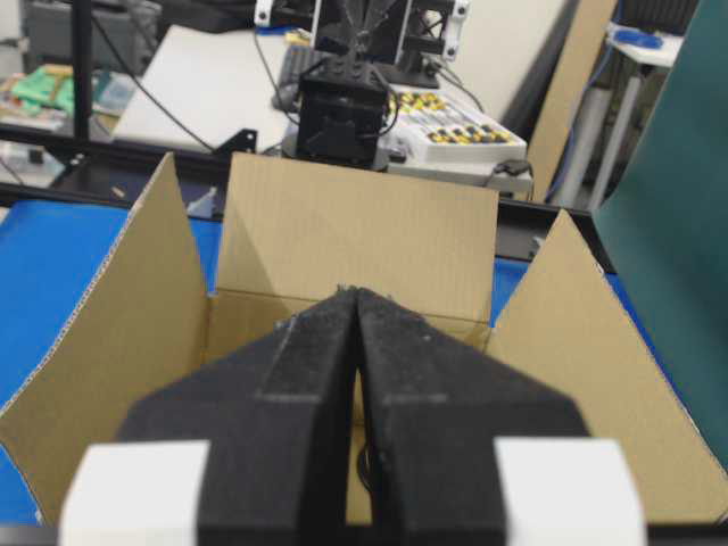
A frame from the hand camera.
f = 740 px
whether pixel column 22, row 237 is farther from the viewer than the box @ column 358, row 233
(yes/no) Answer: Yes.
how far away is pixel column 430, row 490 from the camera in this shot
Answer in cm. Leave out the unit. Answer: 8
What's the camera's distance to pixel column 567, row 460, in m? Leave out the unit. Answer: 0.08
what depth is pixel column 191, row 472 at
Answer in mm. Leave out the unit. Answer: 80
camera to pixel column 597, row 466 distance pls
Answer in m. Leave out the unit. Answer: 0.08
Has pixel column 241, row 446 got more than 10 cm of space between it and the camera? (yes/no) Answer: No.
